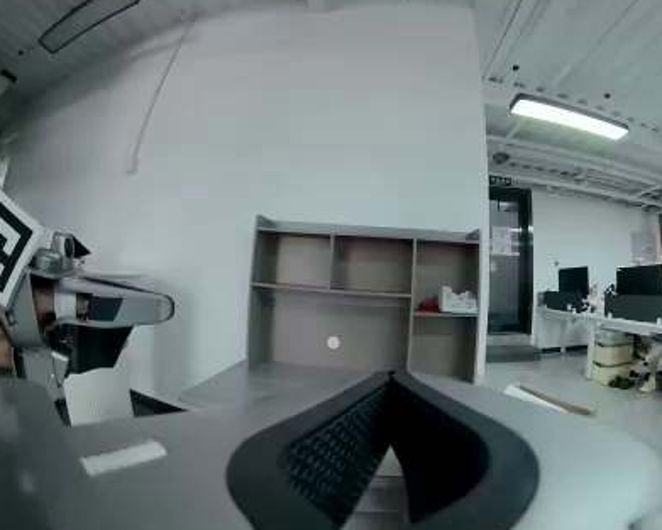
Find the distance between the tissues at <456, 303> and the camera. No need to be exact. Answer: 33 in.
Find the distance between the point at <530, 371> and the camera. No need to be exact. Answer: 97 in.
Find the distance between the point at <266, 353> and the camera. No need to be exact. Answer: 43 in.
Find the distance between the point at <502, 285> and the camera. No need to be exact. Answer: 128 in.
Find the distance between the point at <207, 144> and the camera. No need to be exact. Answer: 49 in.
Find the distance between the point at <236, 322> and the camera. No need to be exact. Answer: 45 in.
